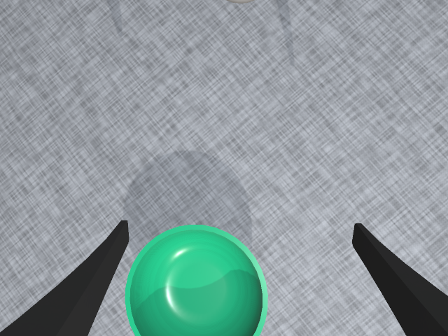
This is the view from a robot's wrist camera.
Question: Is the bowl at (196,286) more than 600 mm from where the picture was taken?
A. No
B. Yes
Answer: A

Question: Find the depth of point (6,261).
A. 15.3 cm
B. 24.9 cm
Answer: B

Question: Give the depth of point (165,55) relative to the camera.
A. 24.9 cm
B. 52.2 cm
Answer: A

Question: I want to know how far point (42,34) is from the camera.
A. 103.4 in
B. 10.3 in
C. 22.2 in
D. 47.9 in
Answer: B

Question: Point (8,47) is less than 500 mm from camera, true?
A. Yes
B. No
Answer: A

